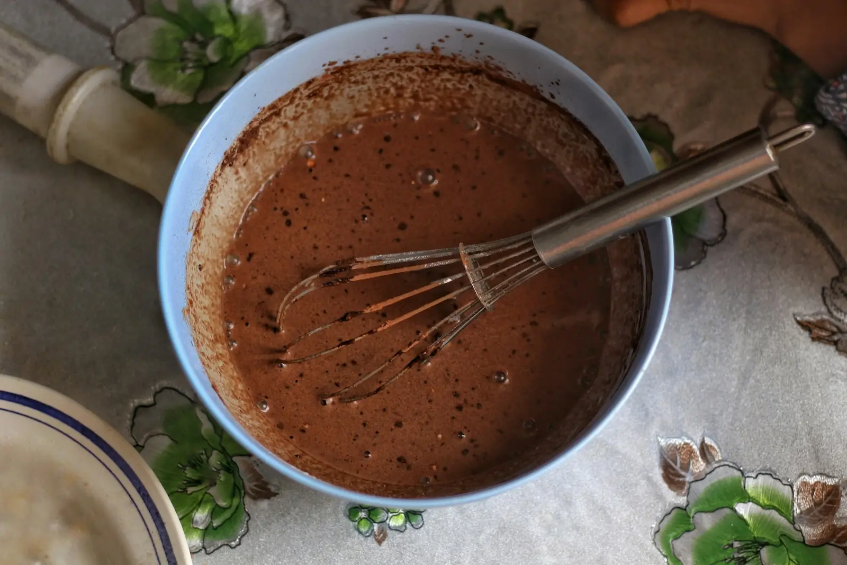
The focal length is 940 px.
what depth is the whisk handle at
a: 92.3 cm
b: 56.2 cm
c: 151.5 cm
d: 34.2 cm
Answer: d
Give an estimate of the distance between the white bowl with blue rim @ x=218, y=214 and the bowl rim @ x=440, y=501.
a: 15.8 cm
b: 7.5 cm
Answer: a
Would the point at x=654, y=15 be more than 23 cm from the camera in this shot?
a: Yes
b: No
Answer: a
Find the depth of the bowl rim @ x=440, y=501.
a: 36.3 cm
b: 76.7 cm
Answer: a
how about the white bowl with blue rim @ x=218, y=214, is it farther than 57 cm from the camera
a: Yes
b: No
Answer: b
How distant is the point at x=616, y=460 from the whisk handle @ x=664, y=195?
a: 4.5 cm
b: 9.9 cm
c: 6.6 cm
d: 14.7 cm
Answer: d
